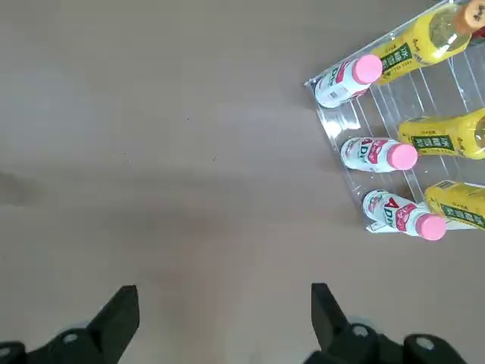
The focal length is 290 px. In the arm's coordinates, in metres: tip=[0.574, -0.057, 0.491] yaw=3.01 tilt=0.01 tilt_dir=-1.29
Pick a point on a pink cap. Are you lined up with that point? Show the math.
Pink cap: at (367, 67)
Spot straight below the gripper: (241, 184)
Gap right in the image ≈ 0.187 m
Gap up in the image ≈ 0.189 m
Image right, in the arm's axes = (cos(yaw), sin(yaw)) = (cos(3.01), sin(3.01)) = (-0.991, 0.131)
Image up, in the arm's axes = (-sin(yaw), cos(yaw)) = (-0.131, -0.991)
Move = gap right × image right + gap up × image up = 0.187 × (-0.991, 0.131) + 0.189 × (-0.131, -0.991) = (-0.210, -0.163) m
New position = tip + move = (0.574, -0.057) + (-0.210, -0.163) = (0.364, -0.220) m
Distance to move = √((-0.210)² + (-0.163)²) = 0.266 m
Lined up (within 0.02 m)? 0.266 ≥ 0.02, so no
